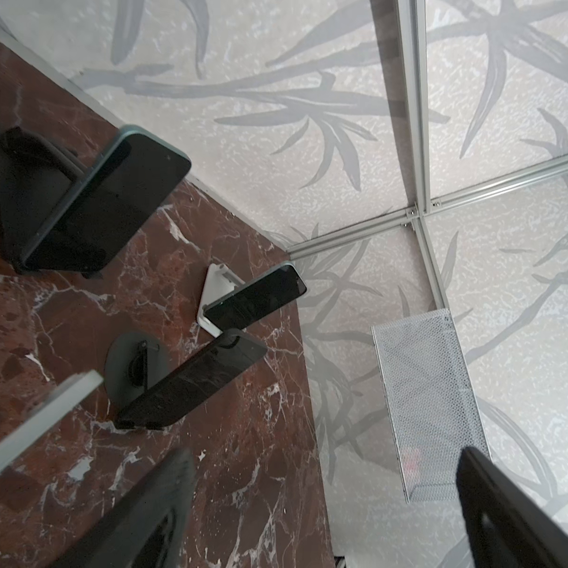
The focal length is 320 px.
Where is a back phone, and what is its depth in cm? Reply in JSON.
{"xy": [138, 170], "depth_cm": 25.7}
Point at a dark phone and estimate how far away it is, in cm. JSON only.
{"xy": [265, 294], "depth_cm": 47.2}
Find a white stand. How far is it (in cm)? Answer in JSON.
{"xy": [224, 280], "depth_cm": 54.2}
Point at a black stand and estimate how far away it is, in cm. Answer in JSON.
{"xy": [34, 170], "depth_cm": 29.6}
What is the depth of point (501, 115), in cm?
59.4
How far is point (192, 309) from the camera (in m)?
0.467
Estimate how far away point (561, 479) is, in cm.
65.5
